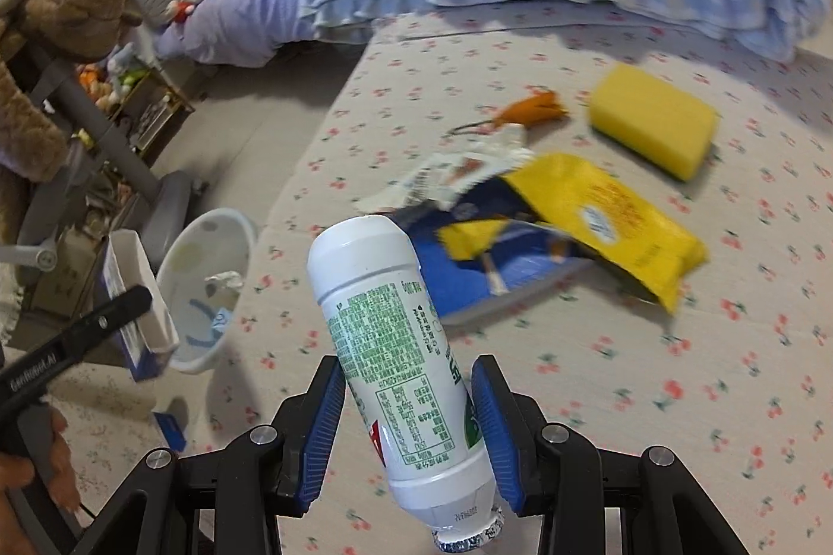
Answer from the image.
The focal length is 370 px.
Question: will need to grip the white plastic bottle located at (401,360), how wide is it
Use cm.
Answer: 3.3 cm.

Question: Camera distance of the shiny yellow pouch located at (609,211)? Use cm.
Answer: 17.9 cm.

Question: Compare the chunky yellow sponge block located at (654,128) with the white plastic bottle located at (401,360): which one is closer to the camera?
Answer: The white plastic bottle.

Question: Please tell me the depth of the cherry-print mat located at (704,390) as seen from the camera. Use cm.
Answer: 14.5 cm.

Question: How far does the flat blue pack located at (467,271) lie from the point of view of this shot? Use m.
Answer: 0.206 m.

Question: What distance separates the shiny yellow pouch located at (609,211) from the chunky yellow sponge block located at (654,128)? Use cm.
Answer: 7.2 cm.

